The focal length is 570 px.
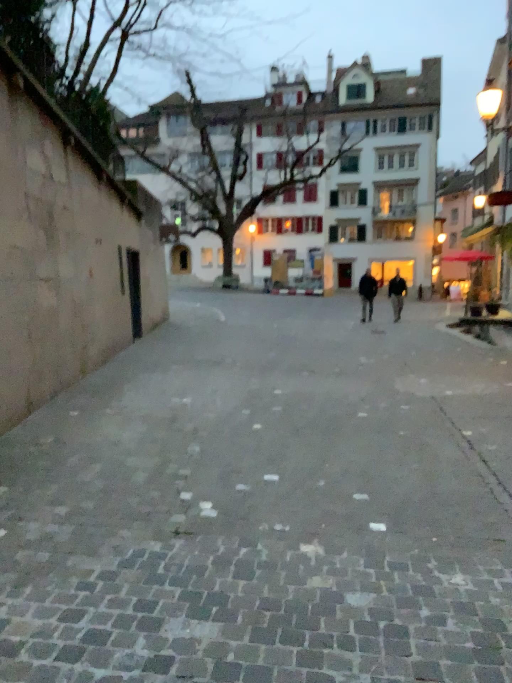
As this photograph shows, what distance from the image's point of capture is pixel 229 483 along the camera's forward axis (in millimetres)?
3662

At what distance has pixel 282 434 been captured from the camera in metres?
4.73

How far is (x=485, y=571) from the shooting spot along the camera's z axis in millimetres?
2662

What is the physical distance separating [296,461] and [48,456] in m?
1.76

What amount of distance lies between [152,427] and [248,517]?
73.2 inches

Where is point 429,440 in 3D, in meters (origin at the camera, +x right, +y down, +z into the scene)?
(1.43, 0.87, 4.67)

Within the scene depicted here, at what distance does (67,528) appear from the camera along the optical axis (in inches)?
116

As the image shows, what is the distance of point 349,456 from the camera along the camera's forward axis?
14.0 ft

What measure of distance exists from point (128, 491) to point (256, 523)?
86 cm

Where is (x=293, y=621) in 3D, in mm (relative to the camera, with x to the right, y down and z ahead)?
(151, 1130, 2242)

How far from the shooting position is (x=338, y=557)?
274 centimetres

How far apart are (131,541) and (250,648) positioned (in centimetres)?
96

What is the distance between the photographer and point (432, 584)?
8.30 ft

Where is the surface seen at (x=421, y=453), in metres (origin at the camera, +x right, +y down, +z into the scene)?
(1.27, 0.91, 4.35)

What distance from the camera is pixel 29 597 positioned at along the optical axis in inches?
92.3

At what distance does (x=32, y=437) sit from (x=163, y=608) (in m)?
2.57

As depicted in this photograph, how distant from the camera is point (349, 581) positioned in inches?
99.7
